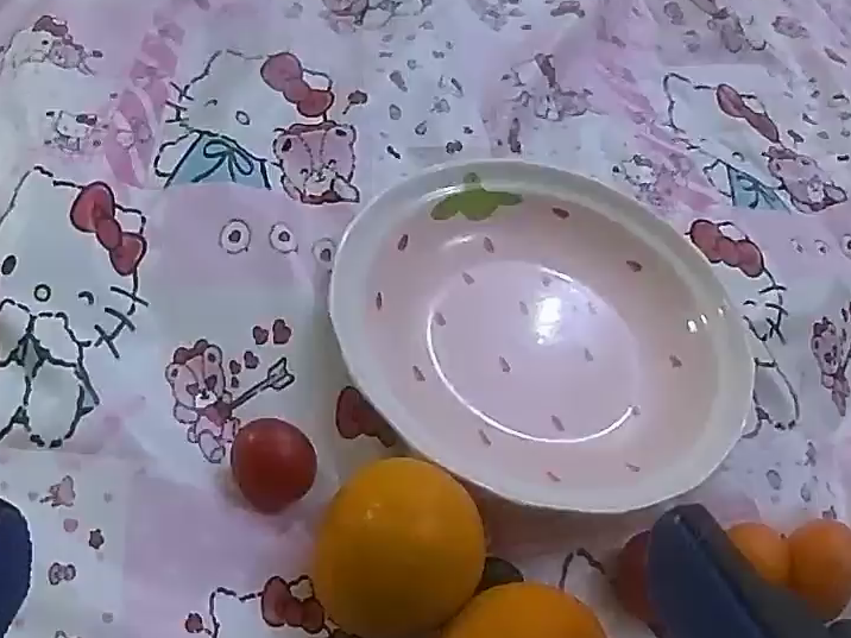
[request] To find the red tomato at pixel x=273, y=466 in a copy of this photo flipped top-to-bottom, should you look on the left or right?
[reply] Left
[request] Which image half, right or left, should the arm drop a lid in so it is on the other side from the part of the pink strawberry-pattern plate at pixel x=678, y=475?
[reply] Left
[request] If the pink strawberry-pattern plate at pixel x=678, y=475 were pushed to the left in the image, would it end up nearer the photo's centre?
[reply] Yes
